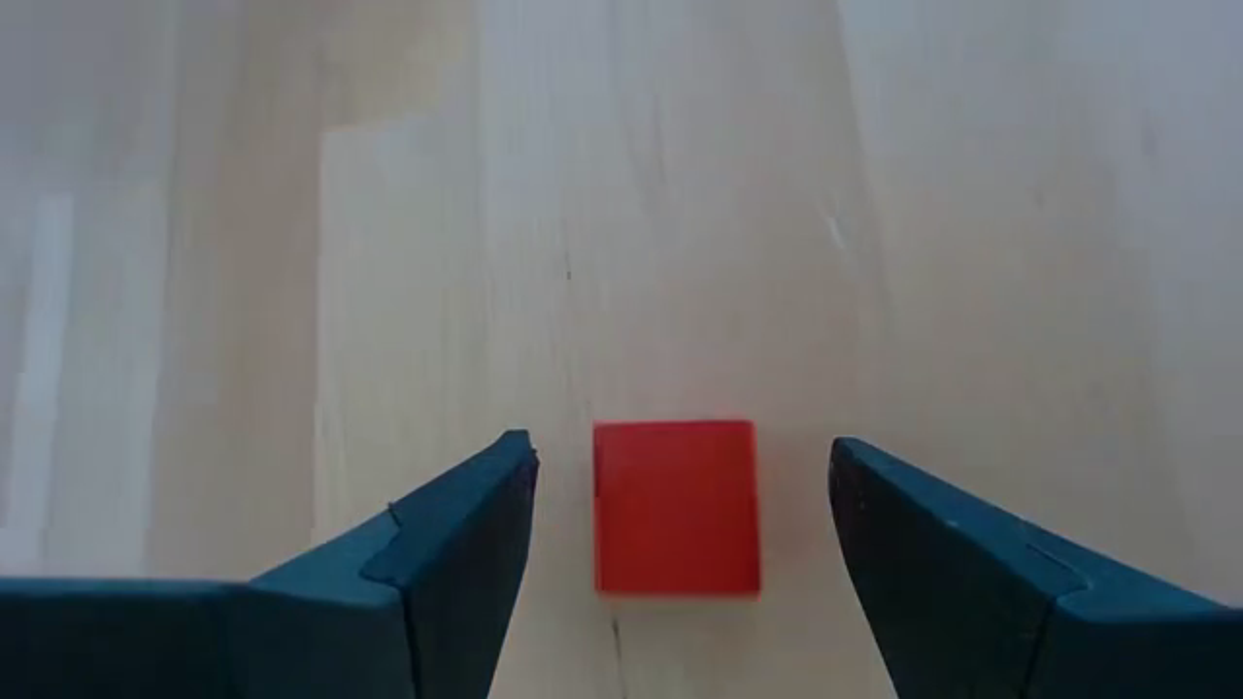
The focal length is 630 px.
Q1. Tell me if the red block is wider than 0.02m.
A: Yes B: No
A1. A

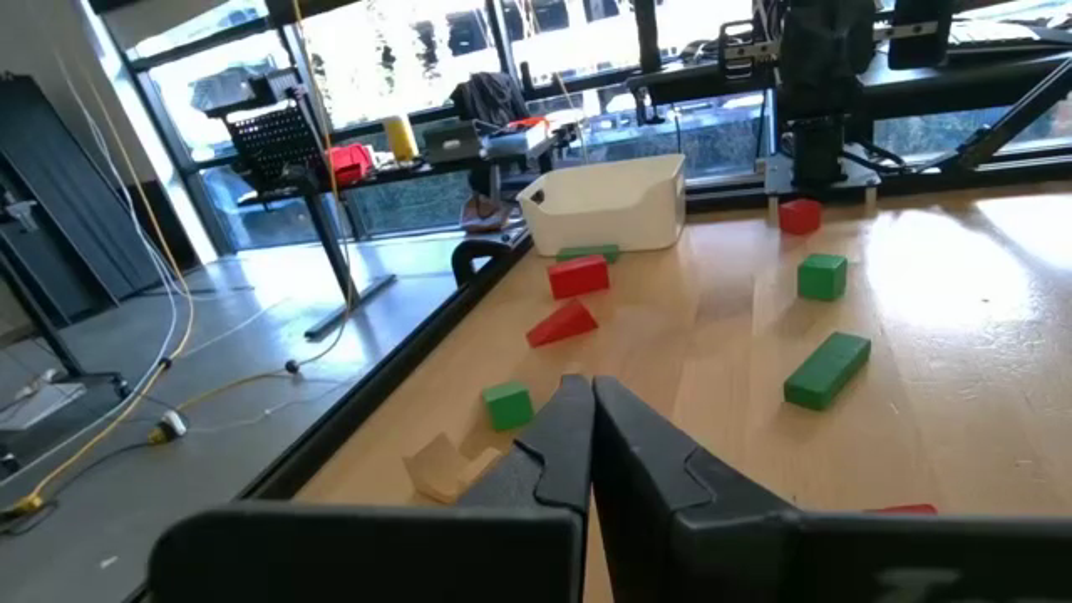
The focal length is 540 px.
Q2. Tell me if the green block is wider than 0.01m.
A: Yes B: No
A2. A

